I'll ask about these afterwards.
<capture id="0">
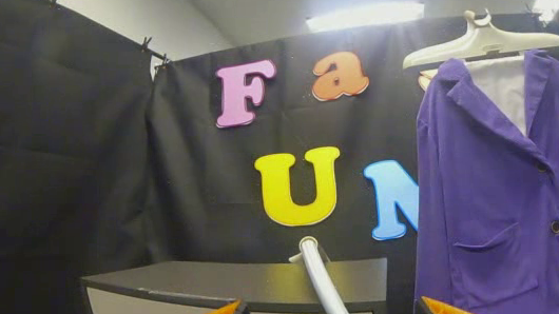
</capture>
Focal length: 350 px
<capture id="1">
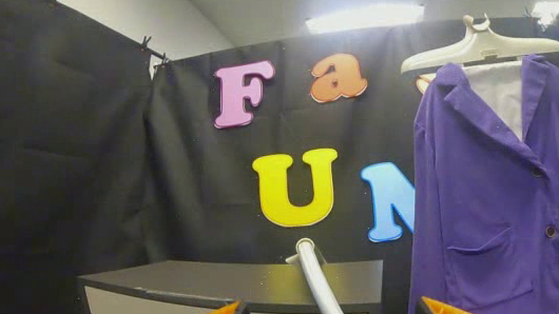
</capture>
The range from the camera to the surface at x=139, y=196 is 128.0 cm.
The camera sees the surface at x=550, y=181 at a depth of 46.7 cm.
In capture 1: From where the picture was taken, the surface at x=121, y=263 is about 111.8 cm away.
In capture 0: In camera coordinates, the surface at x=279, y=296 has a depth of 43.4 cm.
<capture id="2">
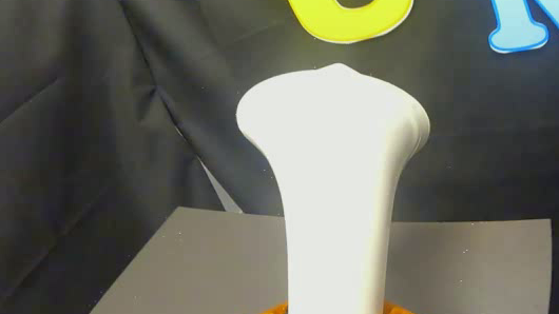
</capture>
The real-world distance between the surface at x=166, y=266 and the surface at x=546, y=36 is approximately 77.1 cm.
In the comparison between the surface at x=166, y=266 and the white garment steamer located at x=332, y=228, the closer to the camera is the white garment steamer located at x=332, y=228.
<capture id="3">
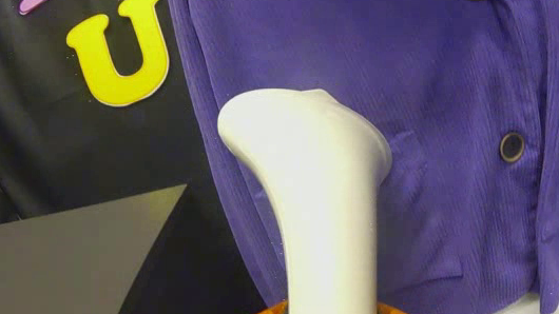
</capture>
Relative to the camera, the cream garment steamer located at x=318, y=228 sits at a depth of 11.6 cm.
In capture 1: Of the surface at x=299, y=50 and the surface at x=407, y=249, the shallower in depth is the surface at x=407, y=249.
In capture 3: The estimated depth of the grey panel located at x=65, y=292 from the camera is 25.8 cm.
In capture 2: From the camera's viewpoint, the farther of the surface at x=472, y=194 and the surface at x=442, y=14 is the surface at x=472, y=194.
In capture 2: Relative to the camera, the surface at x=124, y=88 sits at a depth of 90.4 cm.
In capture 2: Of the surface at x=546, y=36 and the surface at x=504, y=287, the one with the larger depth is the surface at x=546, y=36.
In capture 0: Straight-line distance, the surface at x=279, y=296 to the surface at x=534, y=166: 49.2 cm.
